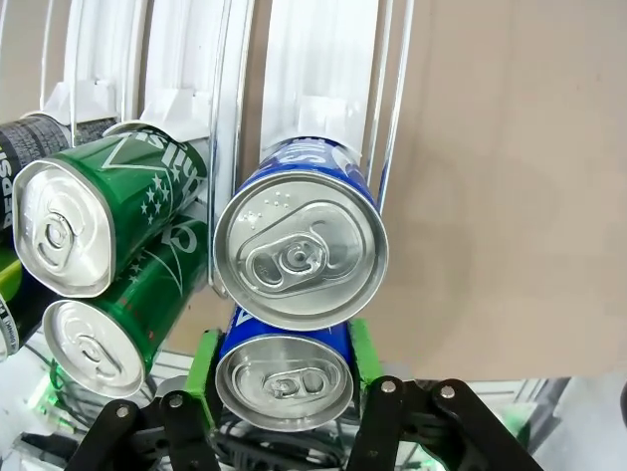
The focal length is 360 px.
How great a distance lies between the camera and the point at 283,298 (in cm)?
10.2

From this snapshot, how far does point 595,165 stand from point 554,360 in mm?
203

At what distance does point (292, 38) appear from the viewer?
0.199m

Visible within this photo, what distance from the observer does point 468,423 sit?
81 millimetres

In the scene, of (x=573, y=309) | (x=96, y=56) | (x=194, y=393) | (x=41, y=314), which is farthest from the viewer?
(x=573, y=309)

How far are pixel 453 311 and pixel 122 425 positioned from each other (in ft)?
0.846

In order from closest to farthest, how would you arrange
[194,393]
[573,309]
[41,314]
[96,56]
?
[194,393] < [41,314] < [96,56] < [573,309]

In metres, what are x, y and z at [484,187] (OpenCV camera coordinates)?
(0.122, -0.035, 0.238)

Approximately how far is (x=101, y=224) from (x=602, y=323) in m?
0.424

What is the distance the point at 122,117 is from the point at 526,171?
287 mm

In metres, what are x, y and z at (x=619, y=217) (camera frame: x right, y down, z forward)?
(0.275, -0.019, 0.241)

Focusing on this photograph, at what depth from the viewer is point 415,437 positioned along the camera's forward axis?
0.092 meters

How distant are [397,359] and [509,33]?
274 millimetres

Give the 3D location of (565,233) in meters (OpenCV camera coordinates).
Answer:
(0.209, -0.003, 0.249)

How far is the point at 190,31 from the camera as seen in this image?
196 millimetres

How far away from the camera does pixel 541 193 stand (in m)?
0.237

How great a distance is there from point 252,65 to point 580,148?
0.250m

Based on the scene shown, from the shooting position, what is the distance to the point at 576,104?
210 mm

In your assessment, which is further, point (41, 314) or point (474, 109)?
point (474, 109)

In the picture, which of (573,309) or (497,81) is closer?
(497,81)

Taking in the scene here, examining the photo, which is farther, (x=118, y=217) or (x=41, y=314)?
(x=41, y=314)

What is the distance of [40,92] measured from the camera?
0.210 meters

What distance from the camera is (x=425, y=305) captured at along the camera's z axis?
27.4 cm
